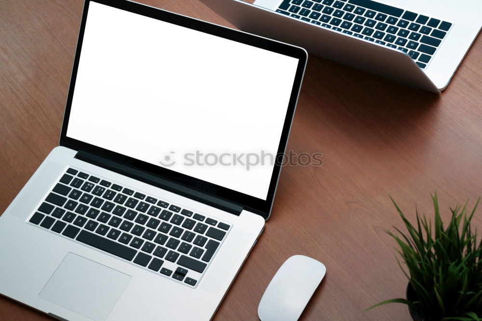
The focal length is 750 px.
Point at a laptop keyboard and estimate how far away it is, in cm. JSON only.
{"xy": [131, 225], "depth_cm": 111.9}
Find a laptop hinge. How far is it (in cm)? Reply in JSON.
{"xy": [160, 182], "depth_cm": 116.8}
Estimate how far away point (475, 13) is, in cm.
124.8
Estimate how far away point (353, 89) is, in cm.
125.1
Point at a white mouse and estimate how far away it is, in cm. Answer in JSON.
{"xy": [291, 289], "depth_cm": 104.0}
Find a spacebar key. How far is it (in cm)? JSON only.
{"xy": [106, 245], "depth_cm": 110.7}
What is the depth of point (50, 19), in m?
1.44
